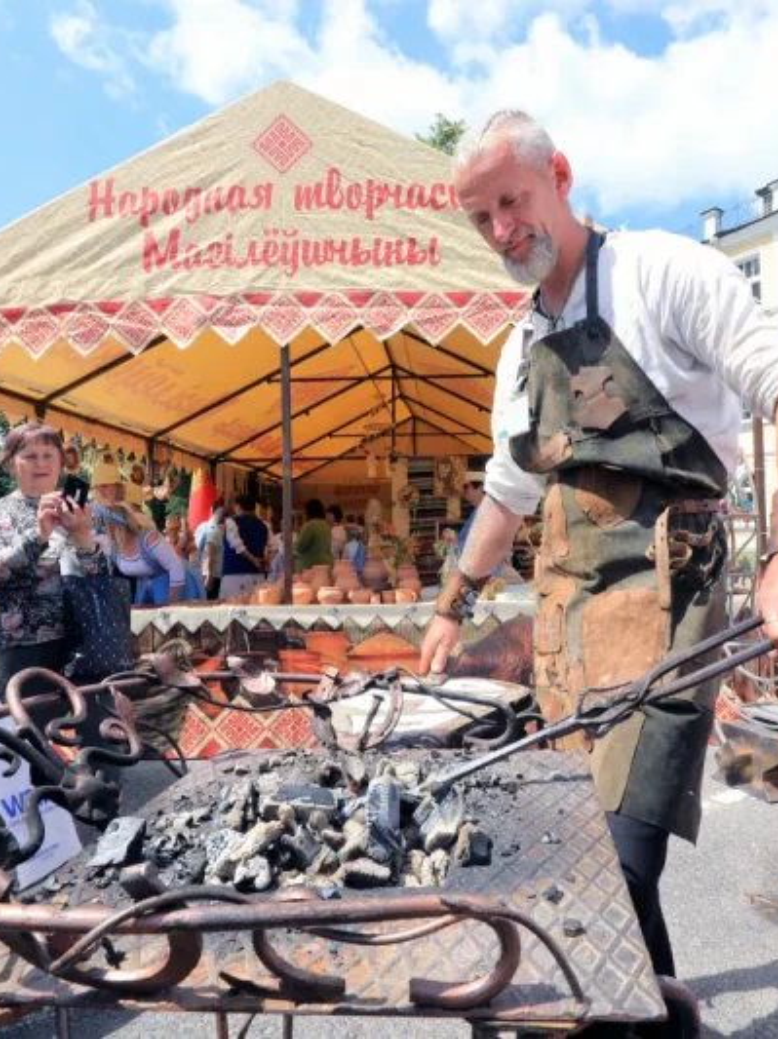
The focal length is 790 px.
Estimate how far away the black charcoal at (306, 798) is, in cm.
142.6
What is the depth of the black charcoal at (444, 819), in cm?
136.1
